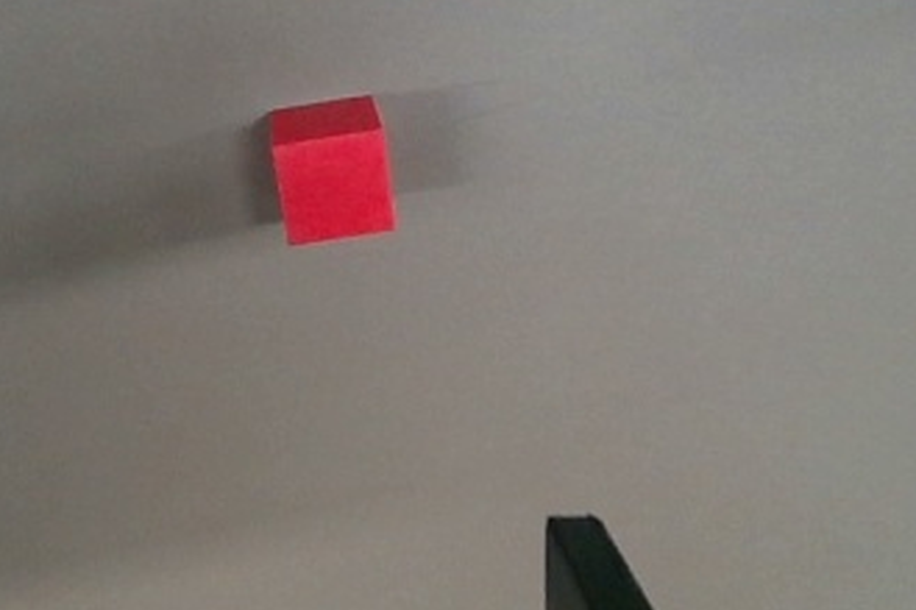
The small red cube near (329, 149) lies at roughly 33.4cm from the camera.
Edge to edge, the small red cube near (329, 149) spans 3.5cm.
